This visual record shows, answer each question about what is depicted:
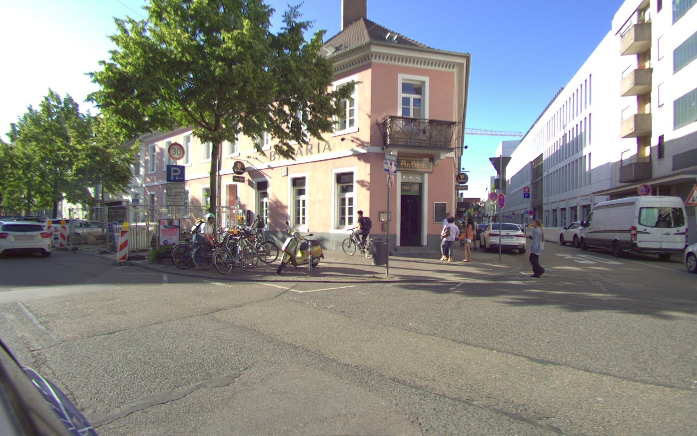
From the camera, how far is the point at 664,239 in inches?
566

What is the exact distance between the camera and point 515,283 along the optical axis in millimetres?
9199

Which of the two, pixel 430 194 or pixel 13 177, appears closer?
pixel 430 194

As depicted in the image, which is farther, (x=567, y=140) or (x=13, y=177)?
(x=567, y=140)

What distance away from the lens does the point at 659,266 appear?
1309 cm

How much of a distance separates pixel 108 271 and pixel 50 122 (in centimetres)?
2981

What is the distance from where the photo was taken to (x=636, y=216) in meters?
14.7

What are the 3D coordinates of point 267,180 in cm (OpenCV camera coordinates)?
(-408, -190, 1946)

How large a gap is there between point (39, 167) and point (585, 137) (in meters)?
50.1

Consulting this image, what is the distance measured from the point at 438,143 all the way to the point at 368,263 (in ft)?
19.5

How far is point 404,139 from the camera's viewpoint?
1447 cm

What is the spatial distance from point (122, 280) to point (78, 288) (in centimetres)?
127

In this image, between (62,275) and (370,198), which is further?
(370,198)

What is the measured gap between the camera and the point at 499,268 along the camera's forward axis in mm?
12298

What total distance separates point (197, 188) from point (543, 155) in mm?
46709

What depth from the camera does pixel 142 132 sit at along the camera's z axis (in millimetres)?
11495

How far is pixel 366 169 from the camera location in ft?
49.2

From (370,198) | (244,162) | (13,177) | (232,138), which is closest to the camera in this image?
(232,138)

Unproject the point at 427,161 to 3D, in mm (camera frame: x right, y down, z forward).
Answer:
(3596, -2305, 15424)

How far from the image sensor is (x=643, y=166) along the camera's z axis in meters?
22.4

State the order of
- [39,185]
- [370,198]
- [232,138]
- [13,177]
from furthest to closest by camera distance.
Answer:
[39,185] → [13,177] → [370,198] → [232,138]

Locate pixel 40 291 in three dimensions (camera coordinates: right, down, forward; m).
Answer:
(-5.99, 1.43, 7.17)

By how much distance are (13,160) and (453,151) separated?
120 feet
